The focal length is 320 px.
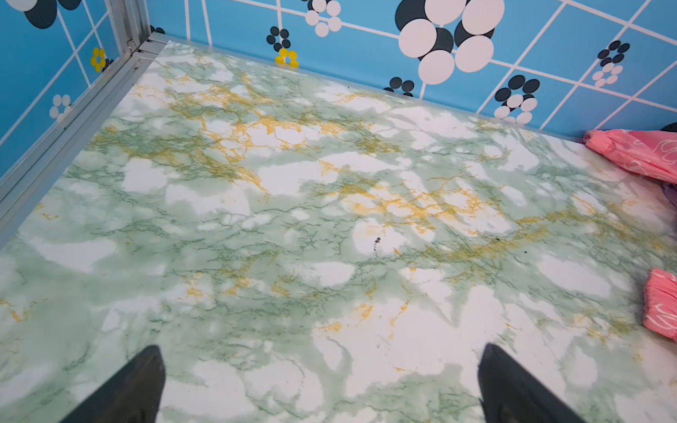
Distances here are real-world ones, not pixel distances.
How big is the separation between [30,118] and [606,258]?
694 millimetres

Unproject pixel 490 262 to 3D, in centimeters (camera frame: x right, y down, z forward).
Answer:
(16.4, 5.0, 36.7)

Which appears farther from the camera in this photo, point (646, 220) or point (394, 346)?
point (646, 220)

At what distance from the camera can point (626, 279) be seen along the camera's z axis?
403 millimetres

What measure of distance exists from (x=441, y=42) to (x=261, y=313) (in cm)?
43.8

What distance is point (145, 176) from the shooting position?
318 mm

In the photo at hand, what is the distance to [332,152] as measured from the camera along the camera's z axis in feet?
1.31

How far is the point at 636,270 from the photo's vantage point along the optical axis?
0.41 metres

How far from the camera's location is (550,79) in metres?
0.52

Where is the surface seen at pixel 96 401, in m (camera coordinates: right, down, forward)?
(-0.052, 0.038, 0.070)

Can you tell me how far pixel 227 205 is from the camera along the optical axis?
1.064ft

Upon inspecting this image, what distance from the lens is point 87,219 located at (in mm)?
281

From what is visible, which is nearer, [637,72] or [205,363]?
[205,363]

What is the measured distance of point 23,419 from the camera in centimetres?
20.8

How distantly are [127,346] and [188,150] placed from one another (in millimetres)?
190

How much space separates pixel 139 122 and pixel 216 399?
0.29 m

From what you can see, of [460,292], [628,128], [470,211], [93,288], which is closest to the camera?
[93,288]

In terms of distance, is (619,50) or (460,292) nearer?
(460,292)

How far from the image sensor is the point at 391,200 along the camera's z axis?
1.256ft

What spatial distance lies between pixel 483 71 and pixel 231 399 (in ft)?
1.73

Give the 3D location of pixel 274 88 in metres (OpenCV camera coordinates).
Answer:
(-0.091, -0.166, 0.441)

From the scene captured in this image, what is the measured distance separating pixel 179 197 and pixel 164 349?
0.437 feet

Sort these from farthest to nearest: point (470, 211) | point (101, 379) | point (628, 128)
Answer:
point (628, 128) → point (470, 211) → point (101, 379)
